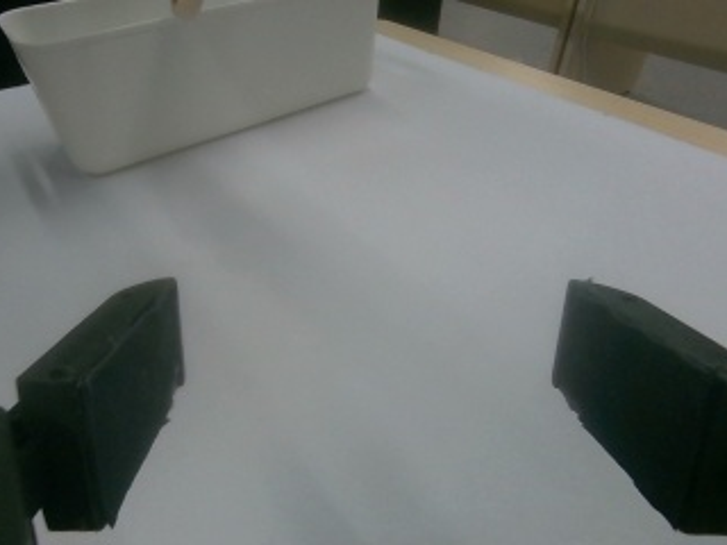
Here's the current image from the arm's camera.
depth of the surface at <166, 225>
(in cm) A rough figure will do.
30 centimeters
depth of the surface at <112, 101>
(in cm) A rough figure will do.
31 centimeters
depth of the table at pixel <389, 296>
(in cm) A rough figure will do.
26 centimeters
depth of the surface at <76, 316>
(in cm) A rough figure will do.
24 centimeters
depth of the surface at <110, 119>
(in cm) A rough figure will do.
32 centimeters
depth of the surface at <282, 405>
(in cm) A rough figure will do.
21 centimeters
